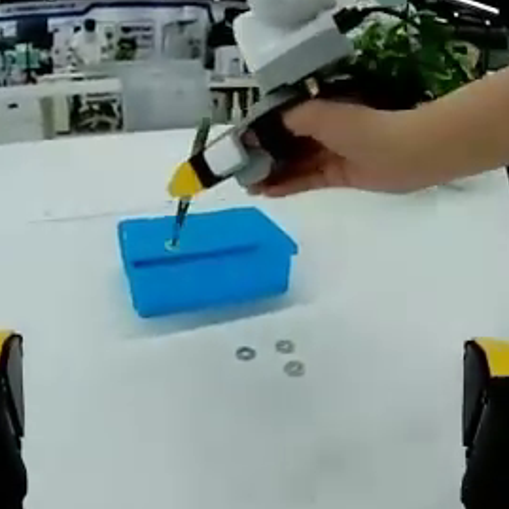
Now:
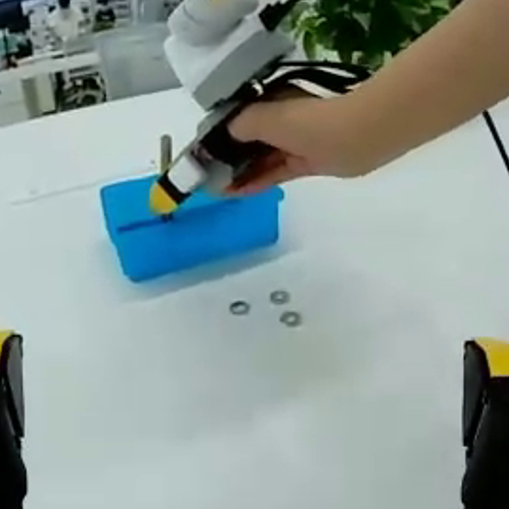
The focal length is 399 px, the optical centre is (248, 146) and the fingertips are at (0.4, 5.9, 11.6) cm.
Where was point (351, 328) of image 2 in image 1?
[354, 381]
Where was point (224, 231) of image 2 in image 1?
[236, 277]
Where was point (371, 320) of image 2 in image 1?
[375, 374]
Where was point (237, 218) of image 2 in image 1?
[250, 265]
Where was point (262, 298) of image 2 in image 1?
[267, 345]
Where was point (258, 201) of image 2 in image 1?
[273, 250]
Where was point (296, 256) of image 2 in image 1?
[304, 307]
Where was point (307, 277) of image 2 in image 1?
[314, 328]
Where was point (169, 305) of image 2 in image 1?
[176, 344]
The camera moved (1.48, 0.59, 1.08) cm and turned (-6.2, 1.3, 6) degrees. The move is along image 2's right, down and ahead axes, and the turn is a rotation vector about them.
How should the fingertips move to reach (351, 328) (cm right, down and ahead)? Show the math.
Same point in image 1: (354, 381)
Lens distortion: too large to triangulate
Estimated depth ≈ 26.7 cm
Right of the camera ≈ 7.6 cm
Down from the camera ≈ 13.4 cm
From the fingertips = (right, down, depth) - fingertips = (7.6, 13.4, 26.7) - (0.4, 5.9, 11.6) = (7.2, 7.5, 15.1) cm
If I closed now, would that point be between the fingertips? no
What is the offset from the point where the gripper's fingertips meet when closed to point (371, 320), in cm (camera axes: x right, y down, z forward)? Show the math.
Same point in image 1: (375, 374)
Lens distortion: too large to triangulate
Estimated depth ≈ 27.2 cm
Right of the camera ≈ 9.4 cm
Down from the camera ≈ 13.2 cm
From the fingertips = (right, down, depth) - fingertips = (9.4, 13.2, 27.2) - (0.4, 5.9, 11.6) = (9.0, 7.3, 15.6) cm
If I closed now, would that point be between the fingertips? no
